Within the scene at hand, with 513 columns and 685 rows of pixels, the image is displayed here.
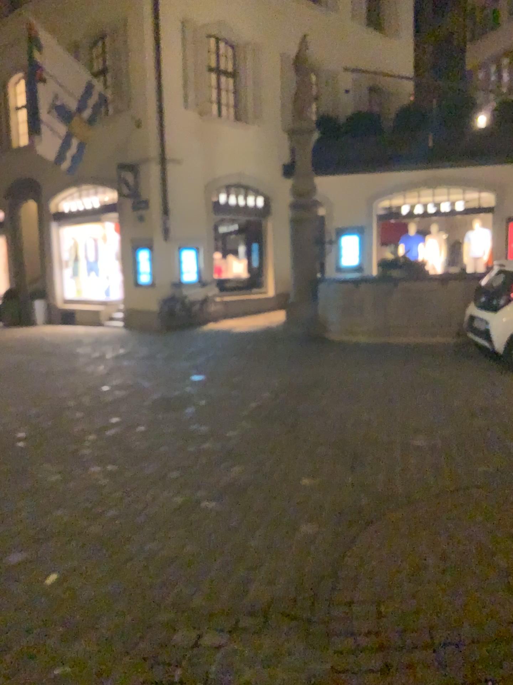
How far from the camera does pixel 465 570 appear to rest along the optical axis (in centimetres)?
278

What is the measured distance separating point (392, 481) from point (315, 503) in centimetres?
63

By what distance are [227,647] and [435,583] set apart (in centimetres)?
103

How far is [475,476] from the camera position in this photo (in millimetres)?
3934

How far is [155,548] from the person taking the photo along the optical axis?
10.1 ft

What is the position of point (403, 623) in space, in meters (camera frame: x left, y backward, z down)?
(-0.62, -2.43, 1.21)

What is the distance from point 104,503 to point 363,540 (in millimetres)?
1634

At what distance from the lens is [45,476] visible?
13.6 ft

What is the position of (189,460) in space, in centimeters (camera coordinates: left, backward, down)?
(50, -439, 95)

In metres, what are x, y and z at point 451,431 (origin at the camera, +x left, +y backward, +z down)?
(-1.67, -4.92, 0.81)

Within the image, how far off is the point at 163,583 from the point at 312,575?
0.72 metres

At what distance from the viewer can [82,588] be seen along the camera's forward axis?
2734 millimetres

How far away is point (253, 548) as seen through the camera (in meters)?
3.07

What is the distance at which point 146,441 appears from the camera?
190 inches

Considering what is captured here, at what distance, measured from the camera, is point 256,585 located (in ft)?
8.95

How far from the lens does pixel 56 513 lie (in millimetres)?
3537
